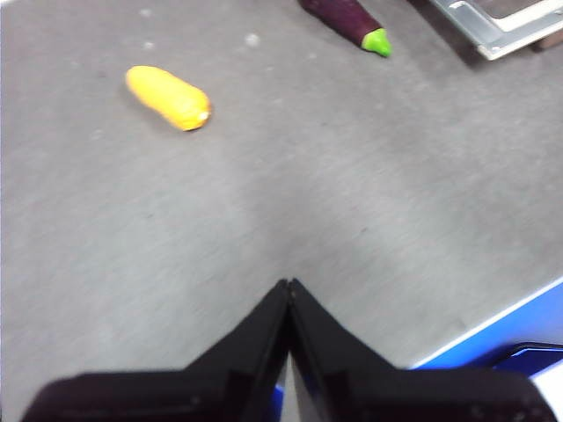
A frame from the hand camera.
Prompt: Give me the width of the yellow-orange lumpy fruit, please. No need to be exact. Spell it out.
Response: five centimetres

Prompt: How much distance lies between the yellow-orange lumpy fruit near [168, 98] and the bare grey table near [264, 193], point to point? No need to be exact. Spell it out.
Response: sixteen centimetres

